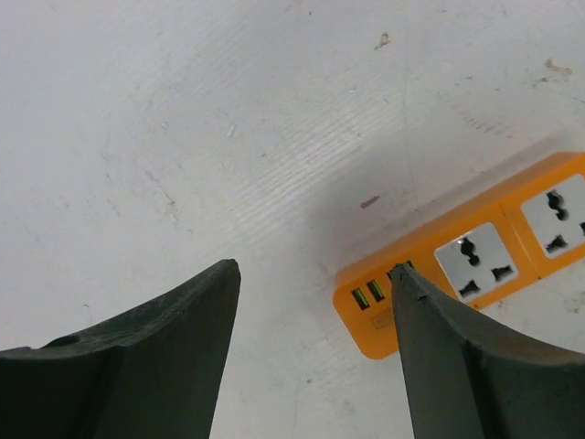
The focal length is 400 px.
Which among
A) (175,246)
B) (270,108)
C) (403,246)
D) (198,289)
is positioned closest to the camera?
(198,289)

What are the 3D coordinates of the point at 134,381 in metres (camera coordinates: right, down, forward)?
(-0.028, 0.029, 0.073)

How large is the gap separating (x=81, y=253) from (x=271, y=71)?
6.80 inches

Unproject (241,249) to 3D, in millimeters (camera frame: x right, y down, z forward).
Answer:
(-31, 19, 254)

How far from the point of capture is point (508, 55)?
210mm

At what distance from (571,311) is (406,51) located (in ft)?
0.600

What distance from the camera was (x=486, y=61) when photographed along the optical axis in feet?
0.699

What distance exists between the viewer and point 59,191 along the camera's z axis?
10.67 inches

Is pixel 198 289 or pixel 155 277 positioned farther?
pixel 155 277

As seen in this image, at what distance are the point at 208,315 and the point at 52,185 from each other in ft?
0.690

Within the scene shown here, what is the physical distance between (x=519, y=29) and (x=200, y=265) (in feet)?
0.768

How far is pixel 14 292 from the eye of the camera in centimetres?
28.7

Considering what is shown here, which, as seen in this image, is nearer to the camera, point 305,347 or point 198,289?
point 198,289

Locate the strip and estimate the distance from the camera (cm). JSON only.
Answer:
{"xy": [491, 247], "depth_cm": 19.7}

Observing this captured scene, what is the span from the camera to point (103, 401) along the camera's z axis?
6.4 cm

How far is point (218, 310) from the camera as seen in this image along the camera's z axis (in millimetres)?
125

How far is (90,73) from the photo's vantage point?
256mm

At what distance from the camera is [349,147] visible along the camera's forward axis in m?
0.233
